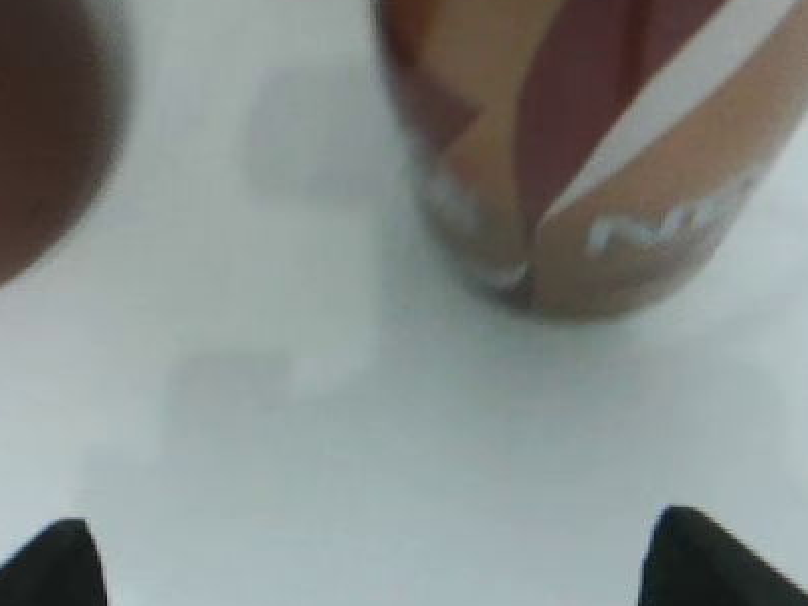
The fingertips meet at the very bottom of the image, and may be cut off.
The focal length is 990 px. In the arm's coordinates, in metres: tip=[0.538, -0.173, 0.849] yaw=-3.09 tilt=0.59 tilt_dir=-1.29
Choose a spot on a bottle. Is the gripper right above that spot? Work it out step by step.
Bottle: pixel (667, 108)
Going straight down, the gripper lands at: (422, 573)
Gap right in the picture ≈ 0.035 m
Gap up in the picture ≈ 0.055 m
Picture right, in the arm's axes = (cos(yaw), sin(yaw)) = (cos(-3.09), sin(-3.09)) = (-0.999, -0.052)
Picture up, in the arm's axes = (-sin(yaw), cos(yaw)) = (0.052, -0.999)
Move = gap right × picture right + gap up × picture up = 0.035 × (-0.999, -0.052) + 0.055 × (0.052, -0.999) = (-0.032, -0.057) m
Target = tip + move = (0.538, -0.173) + (-0.032, -0.057) = (0.506, -0.230) m
Length of the move = √((-0.032)² + (-0.057)²) = 0.065 m
Lined up (within 0.02 m)? 0.065 ≥ 0.02, so no
